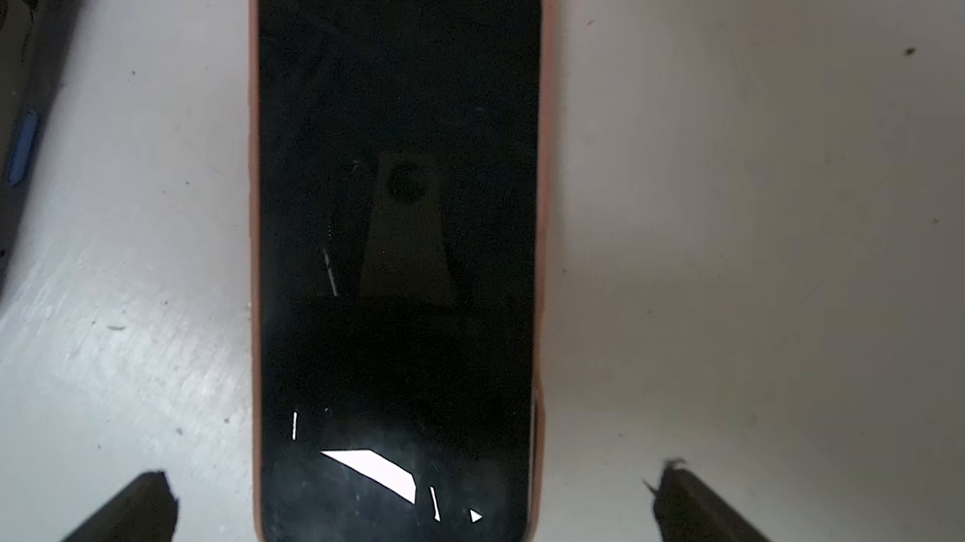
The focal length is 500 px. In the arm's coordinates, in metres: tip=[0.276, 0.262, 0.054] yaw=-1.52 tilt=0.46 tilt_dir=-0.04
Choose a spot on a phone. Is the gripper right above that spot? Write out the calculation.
Phone: at (397, 254)
Going straight down, the gripper lands at: (401, 420)
Gap right in the image ≈ -0.001 m
Gap up in the image ≈ 0.041 m
Image right, in the arm's axes = (cos(yaw), sin(yaw)) = (cos(-1.52), sin(-1.52)) = (0.051, -0.999)
Image up, in the arm's axes = (-sin(yaw), cos(yaw)) = (0.999, 0.051)
Move = gap right × image right + gap up × image up = -0.001 × (0.051, -0.999) + 0.041 × (0.999, 0.051) = (0.041, 0.003) m
New position = tip + move = (0.276, 0.262) + (0.041, 0.003) = (0.317, 0.265) m
Distance to move = √(0.041² + 0.003²) = 0.041 m
Lined up (within 0.02 m)? 0.041 ≥ 0.02, so no
